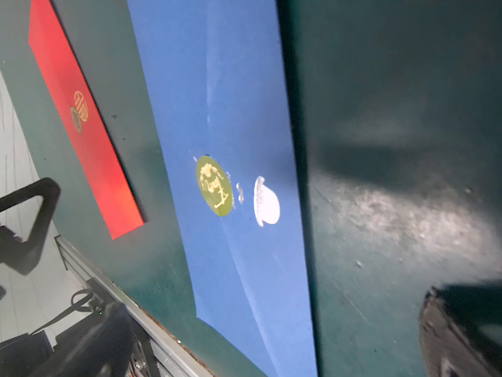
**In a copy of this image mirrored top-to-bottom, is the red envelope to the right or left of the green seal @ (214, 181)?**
Left

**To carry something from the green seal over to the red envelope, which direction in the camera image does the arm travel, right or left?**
Left

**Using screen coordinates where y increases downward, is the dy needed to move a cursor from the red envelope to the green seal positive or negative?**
Positive

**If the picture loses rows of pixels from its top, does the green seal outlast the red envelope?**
Yes

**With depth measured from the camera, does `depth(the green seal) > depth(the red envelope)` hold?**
No

